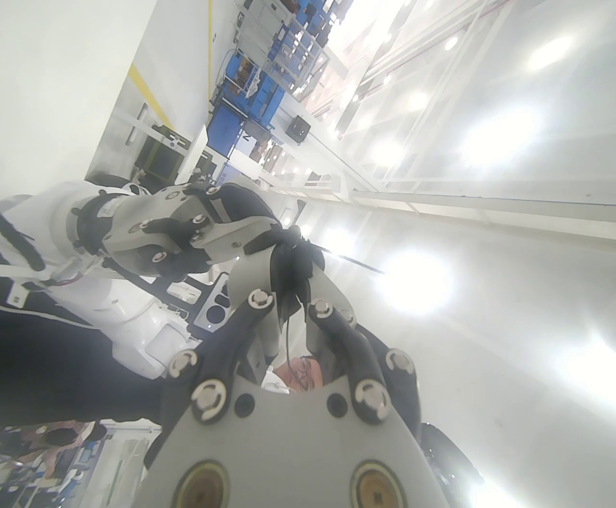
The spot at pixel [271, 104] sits 4.8 meters from the camera.
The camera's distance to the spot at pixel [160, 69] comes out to 2.3 meters.
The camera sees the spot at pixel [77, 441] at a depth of 3.3 meters.
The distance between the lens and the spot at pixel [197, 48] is 2.9 meters.
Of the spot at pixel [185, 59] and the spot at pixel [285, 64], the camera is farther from the spot at pixel [285, 64].
